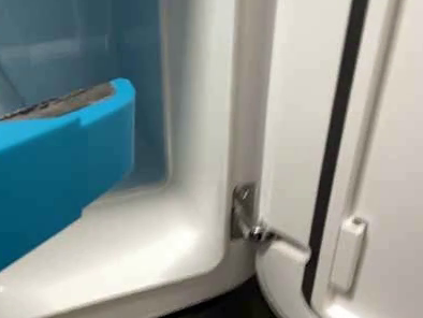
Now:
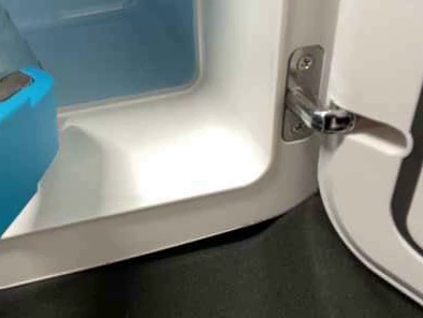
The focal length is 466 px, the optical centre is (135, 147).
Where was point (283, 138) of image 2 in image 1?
[232, 240]
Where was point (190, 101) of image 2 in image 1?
[161, 197]
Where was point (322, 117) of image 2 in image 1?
[255, 232]
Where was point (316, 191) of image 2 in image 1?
[254, 276]
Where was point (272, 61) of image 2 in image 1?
[222, 189]
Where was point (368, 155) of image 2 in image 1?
[286, 256]
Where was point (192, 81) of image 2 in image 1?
[163, 181]
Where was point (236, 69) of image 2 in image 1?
[197, 183]
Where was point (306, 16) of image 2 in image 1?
[243, 164]
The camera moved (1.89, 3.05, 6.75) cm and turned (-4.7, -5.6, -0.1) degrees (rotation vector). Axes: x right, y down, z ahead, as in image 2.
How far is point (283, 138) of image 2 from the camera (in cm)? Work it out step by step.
In image 1: (232, 240)
Lens distortion: small
With the camera's turn undone = (232, 240) rotated by (4.7, 5.6, 0.1) degrees = (279, 203)
Shift in y = 203 - 138 = 65 px
Pixels from centre = 203 - 147 = 56 px
Depth = (focal length * move down - pixels from centre * move ahead) / shift = (466 * 3.05 - 56 * 6.75) / 65 = (1421.3 - 378) / 65 = 1043.3 / 65 = 16.1 cm
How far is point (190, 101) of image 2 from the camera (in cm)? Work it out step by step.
In image 1: (161, 197)
Lens distortion: small
With the camera's turn undone = (161, 197) rotated by (4.7, 5.6, 0.1) degrees = (207, 159)
Shift in y = 159 - 101 = 58 px
Pixels from centre = 159 - 147 = 12 px
Depth = (focal length * move down - pixels from centre * move ahead) / shift = (466 * 3.05 - 12 * 6.75) / 58 = (1421.3 - 81) / 58 = 1340.3 / 58 = 23.1 cm
